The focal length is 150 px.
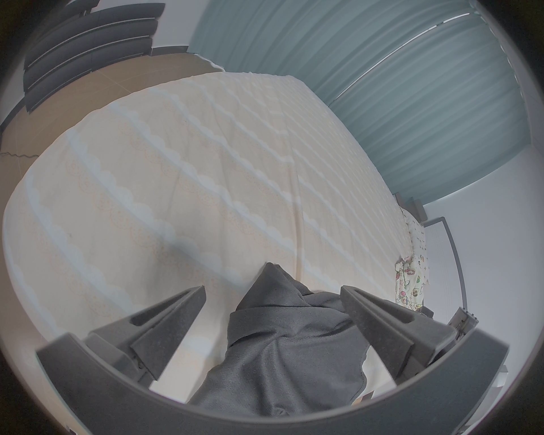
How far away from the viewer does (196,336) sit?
0.103 m

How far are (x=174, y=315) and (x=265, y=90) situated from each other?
550mm

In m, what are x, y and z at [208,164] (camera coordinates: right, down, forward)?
(-0.082, -0.069, 0.178)

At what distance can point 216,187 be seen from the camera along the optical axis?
17.3 centimetres

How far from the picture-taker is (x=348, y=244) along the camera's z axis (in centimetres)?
30.7

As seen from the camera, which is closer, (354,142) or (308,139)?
(308,139)

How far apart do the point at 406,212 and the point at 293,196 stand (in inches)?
65.72

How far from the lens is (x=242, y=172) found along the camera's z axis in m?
0.206

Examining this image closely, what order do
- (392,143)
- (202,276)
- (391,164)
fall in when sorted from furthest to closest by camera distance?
(391,164) > (392,143) > (202,276)

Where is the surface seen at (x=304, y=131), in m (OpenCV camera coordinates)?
(0.099, -0.255, 0.395)

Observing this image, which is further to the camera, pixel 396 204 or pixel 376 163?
pixel 376 163

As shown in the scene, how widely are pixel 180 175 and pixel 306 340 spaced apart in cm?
24.4

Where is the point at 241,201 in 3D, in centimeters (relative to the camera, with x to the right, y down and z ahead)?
(-3.8, -2.0, 18.7)

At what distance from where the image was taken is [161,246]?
11.6 centimetres

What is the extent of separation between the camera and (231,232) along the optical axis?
0.163 m

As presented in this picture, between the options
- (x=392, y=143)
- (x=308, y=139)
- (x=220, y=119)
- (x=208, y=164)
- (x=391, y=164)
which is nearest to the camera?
(x=208, y=164)

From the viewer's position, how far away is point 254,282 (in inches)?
6.14

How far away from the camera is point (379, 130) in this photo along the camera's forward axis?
106.2 cm

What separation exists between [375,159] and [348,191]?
1.358 metres

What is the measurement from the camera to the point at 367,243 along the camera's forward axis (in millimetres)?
378

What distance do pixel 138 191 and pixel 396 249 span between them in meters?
0.946
